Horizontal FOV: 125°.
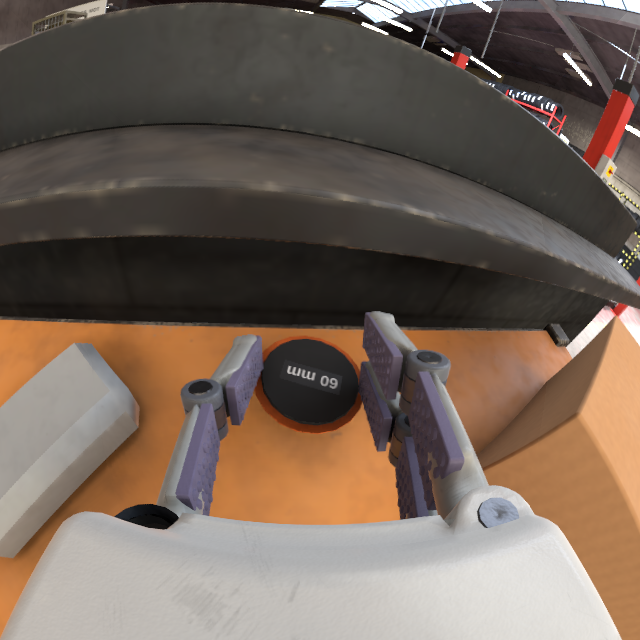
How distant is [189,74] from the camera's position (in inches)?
7.80

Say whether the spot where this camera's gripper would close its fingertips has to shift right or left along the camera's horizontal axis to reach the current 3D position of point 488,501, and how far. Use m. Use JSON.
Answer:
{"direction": "right", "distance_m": 0.032}

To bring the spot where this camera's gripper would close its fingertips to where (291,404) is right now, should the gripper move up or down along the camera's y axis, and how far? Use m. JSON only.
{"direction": "down", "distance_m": 0.018}

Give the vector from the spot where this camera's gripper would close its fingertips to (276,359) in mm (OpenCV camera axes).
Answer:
(-19, -2, 23)

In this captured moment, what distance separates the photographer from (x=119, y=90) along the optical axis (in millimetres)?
185

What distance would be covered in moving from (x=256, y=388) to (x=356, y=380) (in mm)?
53

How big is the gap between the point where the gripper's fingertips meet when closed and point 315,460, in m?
0.065

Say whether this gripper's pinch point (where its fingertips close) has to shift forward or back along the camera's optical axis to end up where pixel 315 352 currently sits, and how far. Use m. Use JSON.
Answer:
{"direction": "forward", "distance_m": 0.032}

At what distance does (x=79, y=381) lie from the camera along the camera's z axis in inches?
4.31

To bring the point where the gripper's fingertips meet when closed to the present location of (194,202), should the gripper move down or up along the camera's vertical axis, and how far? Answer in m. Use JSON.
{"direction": "up", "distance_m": 0.092}

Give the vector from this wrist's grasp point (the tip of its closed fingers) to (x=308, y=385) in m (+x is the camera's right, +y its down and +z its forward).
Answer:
(-0.002, 0.011, 0.016)

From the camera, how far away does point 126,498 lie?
111mm

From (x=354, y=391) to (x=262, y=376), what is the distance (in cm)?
4.8

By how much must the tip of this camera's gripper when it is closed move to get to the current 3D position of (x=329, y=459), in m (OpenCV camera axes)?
(0.009, 0.059, 0.030)

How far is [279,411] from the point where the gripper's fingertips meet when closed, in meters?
0.026

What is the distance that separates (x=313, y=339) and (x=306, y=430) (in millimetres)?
56

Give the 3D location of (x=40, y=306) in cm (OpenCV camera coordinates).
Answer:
(-41.2, -2.0, 29.1)

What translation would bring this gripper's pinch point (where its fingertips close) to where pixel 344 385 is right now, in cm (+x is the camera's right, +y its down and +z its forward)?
(1.6, 1.2, 2.1)

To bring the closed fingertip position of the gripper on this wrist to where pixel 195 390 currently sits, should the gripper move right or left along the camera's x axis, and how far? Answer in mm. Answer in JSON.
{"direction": "left", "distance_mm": 38}

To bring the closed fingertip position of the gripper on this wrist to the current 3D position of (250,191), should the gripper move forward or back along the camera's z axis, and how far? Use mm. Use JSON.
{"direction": "forward", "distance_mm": 27}
